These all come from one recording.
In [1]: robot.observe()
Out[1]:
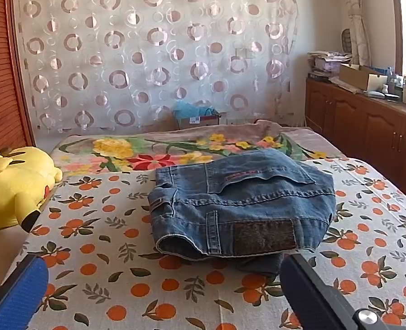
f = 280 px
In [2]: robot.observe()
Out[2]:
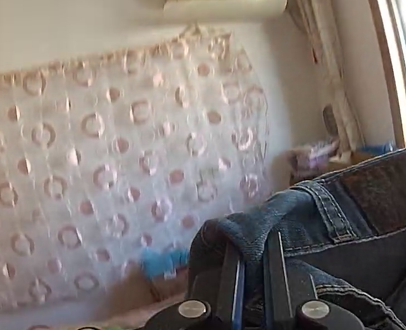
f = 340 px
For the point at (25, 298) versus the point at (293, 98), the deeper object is the point at (293, 98).
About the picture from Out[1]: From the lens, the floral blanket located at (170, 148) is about 4.3 ft away.
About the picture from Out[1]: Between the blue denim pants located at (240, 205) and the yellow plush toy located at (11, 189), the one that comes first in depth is the blue denim pants.
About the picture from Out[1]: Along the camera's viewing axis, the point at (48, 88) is 6.2 ft out.
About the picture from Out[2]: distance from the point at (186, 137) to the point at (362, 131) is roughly 3.8 ft
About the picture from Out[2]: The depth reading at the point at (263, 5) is 7.0 ft.
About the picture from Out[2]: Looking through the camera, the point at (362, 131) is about 6.9 ft away.
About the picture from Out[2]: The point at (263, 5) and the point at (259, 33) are 0.7 ft apart.
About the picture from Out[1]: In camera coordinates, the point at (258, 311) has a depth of 0.8 ft.
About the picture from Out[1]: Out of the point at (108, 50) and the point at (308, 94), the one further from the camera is the point at (308, 94).
